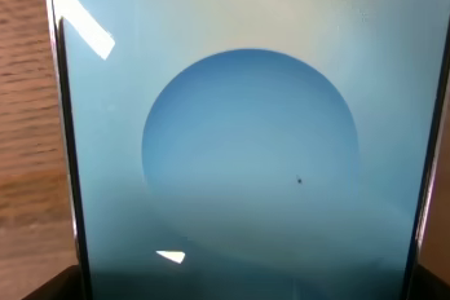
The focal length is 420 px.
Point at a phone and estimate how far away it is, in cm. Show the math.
Pixel: (254, 22)
Edge pixels: (65, 138), (437, 138)
Apparent size = 437 − 65 = 372 px
Actual size ≈ 7.3 cm
Depth = focal length × actual size / apparent size = 420 × 7.3 / 372 = 8.2 cm
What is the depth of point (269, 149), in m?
0.083
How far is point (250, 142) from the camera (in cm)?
8.2
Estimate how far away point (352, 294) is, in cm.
9.2
